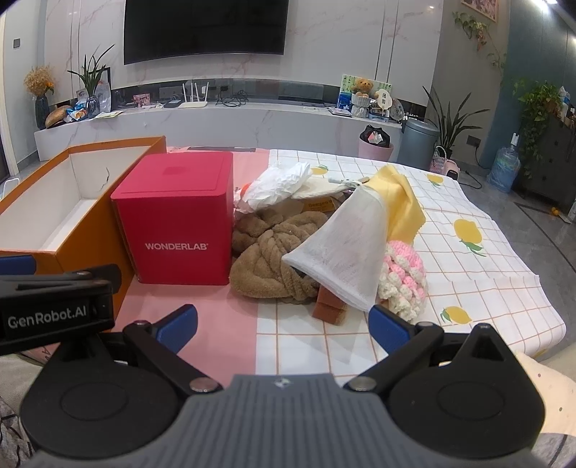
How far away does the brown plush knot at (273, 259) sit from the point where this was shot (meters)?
0.270 m
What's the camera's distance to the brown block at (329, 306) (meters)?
0.252 m
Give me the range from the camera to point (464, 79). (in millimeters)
1542 mm
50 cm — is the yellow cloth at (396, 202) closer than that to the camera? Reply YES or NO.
YES
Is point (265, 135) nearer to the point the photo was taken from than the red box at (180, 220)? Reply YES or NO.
NO
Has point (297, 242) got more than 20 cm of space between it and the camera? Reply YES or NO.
YES
